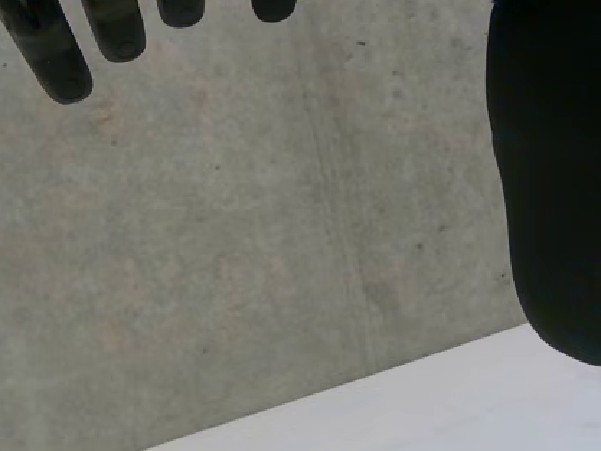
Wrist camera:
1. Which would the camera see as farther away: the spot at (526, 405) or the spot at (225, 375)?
spot at (225, 375)
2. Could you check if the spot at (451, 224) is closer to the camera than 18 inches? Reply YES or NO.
NO
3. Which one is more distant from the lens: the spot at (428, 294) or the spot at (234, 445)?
spot at (428, 294)
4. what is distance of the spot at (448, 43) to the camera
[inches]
28.9
